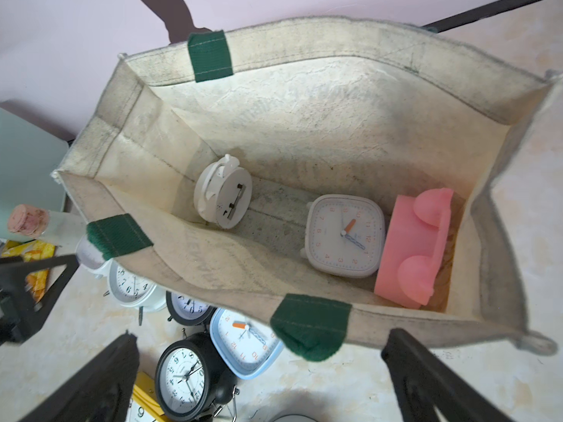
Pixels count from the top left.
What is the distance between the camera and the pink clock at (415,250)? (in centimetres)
23.6cm
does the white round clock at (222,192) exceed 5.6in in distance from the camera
yes
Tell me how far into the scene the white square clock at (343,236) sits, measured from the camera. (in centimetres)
32.6cm
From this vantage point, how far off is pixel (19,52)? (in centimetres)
40.8cm
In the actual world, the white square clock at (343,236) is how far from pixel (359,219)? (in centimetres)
2.8cm
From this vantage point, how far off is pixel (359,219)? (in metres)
0.326m
